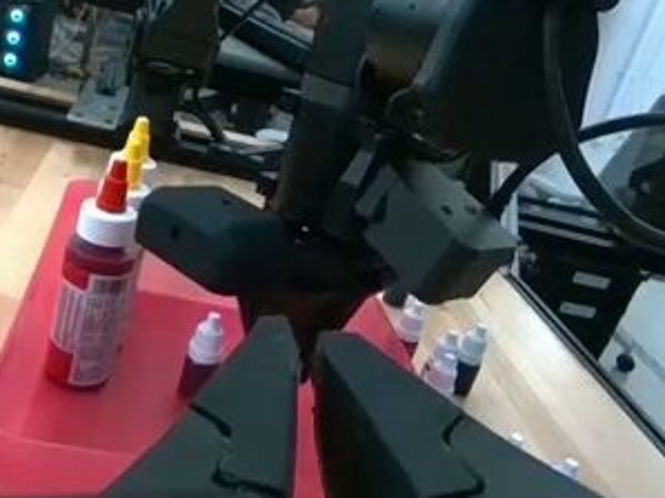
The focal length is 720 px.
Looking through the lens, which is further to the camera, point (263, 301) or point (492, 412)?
point (492, 412)

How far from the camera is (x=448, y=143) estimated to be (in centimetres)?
24.6

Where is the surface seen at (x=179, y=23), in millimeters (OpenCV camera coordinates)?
(-148, -217, 673)

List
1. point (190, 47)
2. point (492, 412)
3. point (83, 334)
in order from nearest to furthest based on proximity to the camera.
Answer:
point (83, 334)
point (492, 412)
point (190, 47)

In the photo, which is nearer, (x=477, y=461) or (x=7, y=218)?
(x=477, y=461)

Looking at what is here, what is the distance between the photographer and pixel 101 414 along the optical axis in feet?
1.210

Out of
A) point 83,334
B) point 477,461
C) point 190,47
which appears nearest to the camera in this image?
point 477,461

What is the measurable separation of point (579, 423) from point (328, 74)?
357 mm

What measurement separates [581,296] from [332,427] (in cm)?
91.1

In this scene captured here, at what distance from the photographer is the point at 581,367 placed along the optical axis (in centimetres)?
62.6

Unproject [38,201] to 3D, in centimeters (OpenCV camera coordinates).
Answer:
(-24.0, -3.9, 56.3)

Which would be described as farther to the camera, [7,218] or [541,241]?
[541,241]

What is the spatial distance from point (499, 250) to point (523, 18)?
0.086 metres

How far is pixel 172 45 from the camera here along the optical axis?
27.13 inches

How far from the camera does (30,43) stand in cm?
275.0

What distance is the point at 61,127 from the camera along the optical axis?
28.21 inches

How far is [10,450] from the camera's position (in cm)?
25.6

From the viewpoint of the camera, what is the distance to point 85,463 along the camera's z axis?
0.261m

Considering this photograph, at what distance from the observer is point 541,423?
522 millimetres

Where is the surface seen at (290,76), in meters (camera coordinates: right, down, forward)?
(-0.065, -0.253, 1.051)

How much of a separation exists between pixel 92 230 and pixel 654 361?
2956 millimetres

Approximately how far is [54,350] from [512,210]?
600 millimetres

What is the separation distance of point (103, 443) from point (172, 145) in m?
0.470
